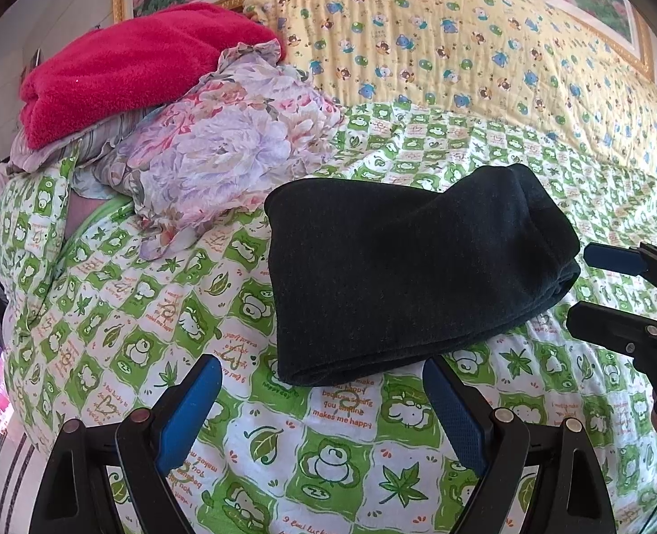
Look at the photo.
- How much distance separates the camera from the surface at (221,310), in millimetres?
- 199mm
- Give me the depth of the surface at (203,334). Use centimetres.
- 18.0cm
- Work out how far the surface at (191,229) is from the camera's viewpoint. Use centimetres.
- 25.6cm
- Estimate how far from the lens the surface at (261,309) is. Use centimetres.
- 20.3cm
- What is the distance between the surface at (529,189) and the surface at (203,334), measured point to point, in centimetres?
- 28.1cm
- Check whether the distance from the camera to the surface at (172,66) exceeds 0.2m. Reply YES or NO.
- YES
